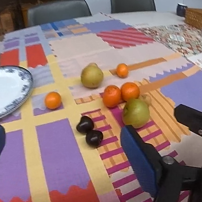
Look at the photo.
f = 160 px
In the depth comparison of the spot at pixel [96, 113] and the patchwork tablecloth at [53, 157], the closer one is the patchwork tablecloth at [53, 157].
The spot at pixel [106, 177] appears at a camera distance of 21.8 cm.
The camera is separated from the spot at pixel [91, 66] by 34.3 cm.
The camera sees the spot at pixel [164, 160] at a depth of 8.3 cm.
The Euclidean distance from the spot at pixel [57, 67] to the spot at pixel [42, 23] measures 51.4 cm.
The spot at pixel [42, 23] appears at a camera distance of 77.3 cm.
